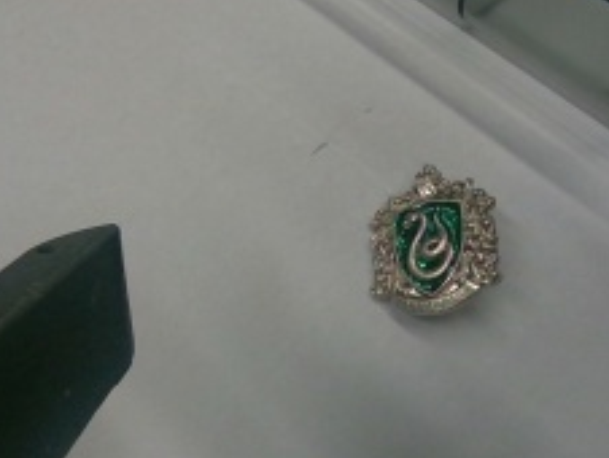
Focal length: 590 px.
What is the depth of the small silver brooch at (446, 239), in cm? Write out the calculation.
Actual span ≈ 3.2 cm
Edge pixels: (373, 242), (497, 237)
Span in the image = √((497 − 373)² + (242 − 237)²) = 124 px
Depth = focal length × actual span ÷ span in the image = 590 × 3.2 ÷ 124 = 15.2 cm
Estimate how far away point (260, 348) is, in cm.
14.7
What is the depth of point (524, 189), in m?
0.162
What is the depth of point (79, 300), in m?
0.075
